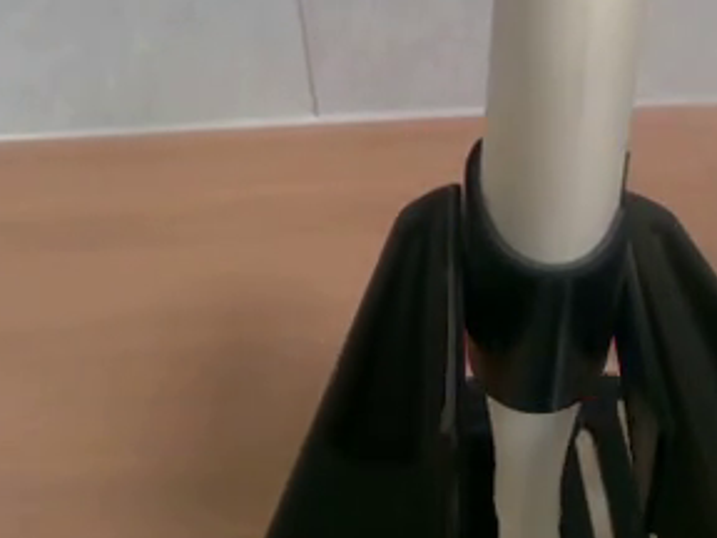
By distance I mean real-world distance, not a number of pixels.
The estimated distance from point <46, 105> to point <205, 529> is 44 centimeters.
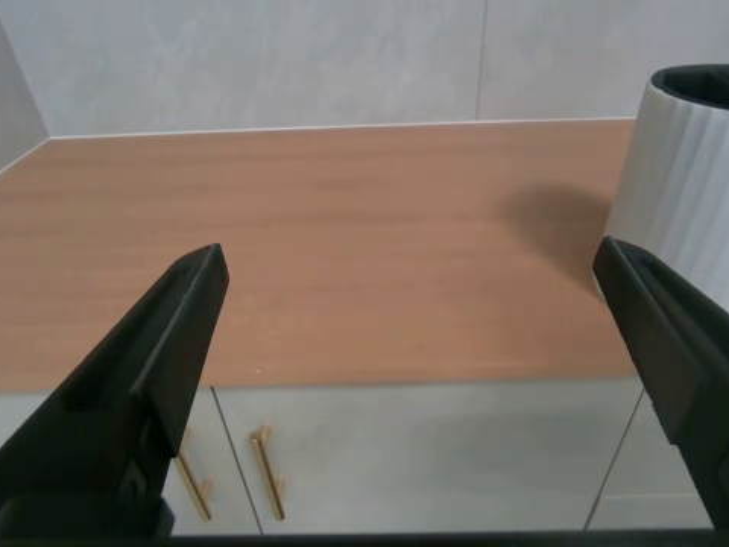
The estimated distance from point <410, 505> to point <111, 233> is 50 centimeters.
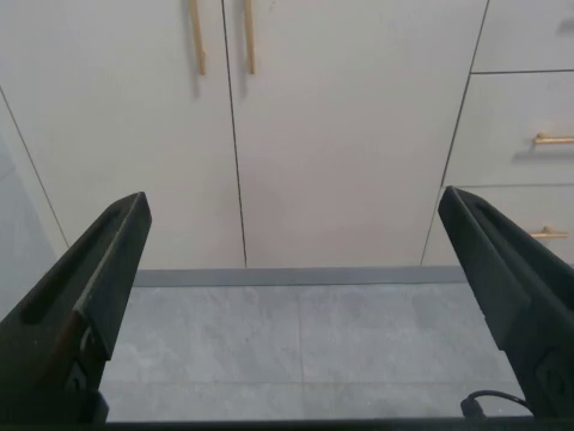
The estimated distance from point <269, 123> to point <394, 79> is 24 centimeters.
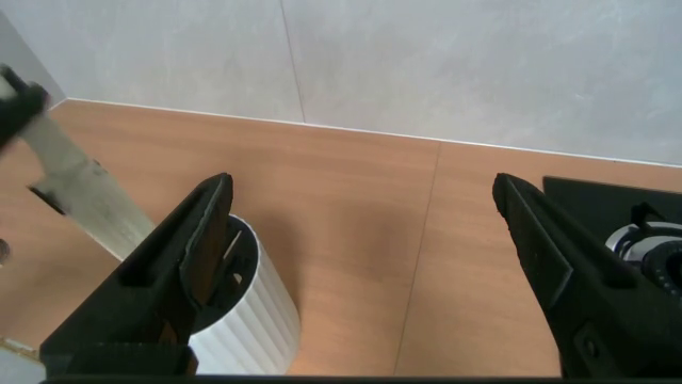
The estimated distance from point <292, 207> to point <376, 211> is 16 centimeters.
